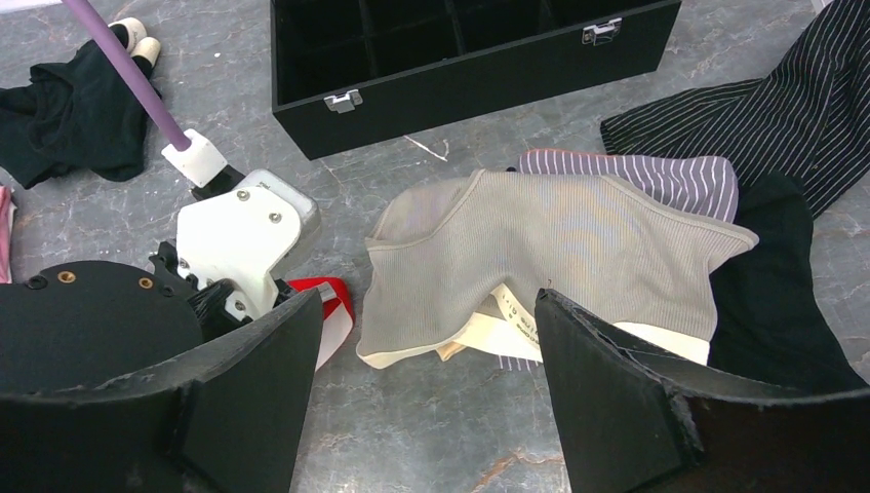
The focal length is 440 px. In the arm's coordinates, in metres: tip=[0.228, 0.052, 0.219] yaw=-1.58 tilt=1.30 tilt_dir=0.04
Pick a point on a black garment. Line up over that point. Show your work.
Black garment: at (784, 122)
Spot straight below the gripper: (484, 378)
Error right in the picture ≈ 0.244 m
Error up in the picture ≈ 0.179 m
Picture right, in the arm's axes = (cos(yaw), sin(yaw)) = (cos(-1.58), sin(-1.58)) = (-0.009, -1.000)
Picture up, in the arm's axes = (-sin(yaw), cos(yaw)) = (1.000, -0.009)
Move = error right × picture right + error up × picture up = 0.244 × (-0.009, -1.000) + 0.179 × (1.000, -0.009) = (0.177, -0.246) m
Target = tip + move = (0.228, 0.052) + (0.177, -0.246) = (0.405, -0.194) m
Length of the move = √(0.177² + (-0.246)²) = 0.303 m
Lined up before the move (within 0.02 m)? 0.303 ≥ 0.02, so no
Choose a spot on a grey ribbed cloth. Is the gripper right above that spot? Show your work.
Grey ribbed cloth: at (571, 235)
Spot straight below the gripper: (484, 378)
Error right in the picture ≈ 0.068 m
Error up in the picture ≈ 0.079 m
Picture right, in the arm's axes = (cos(yaw), sin(yaw)) = (cos(-1.58), sin(-1.58)) = (-0.009, -1.000)
Picture up, in the arm's axes = (-sin(yaw), cos(yaw)) = (1.000, -0.009)
Move = error right × picture right + error up × picture up = 0.068 × (-0.009, -1.000) + 0.079 × (1.000, -0.009) = (0.078, -0.069) m
Target = tip + move = (0.228, 0.052) + (0.078, -0.069) = (0.306, -0.017) m
Length of the move = √(0.078² + (-0.069)²) = 0.104 m
Lined up (within 0.02 m)? 0.104 ≥ 0.02, so no
